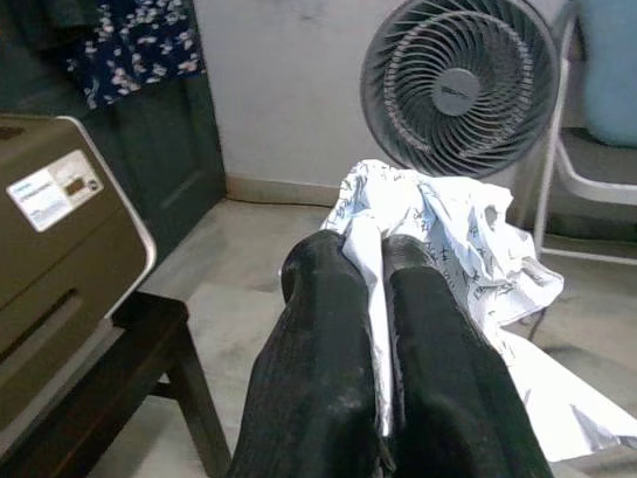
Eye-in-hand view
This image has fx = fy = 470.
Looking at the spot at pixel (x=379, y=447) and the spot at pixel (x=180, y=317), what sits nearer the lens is the spot at pixel (x=379, y=447).
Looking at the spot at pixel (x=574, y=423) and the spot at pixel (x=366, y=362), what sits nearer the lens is the spot at pixel (x=366, y=362).
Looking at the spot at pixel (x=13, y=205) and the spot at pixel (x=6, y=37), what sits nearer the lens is the spot at pixel (x=13, y=205).
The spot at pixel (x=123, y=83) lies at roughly 111.8 centimetres from the camera.
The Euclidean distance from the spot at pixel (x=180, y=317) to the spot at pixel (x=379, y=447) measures 65.8 centimetres.
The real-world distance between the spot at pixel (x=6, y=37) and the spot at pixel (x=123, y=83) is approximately 24.6 centimetres.
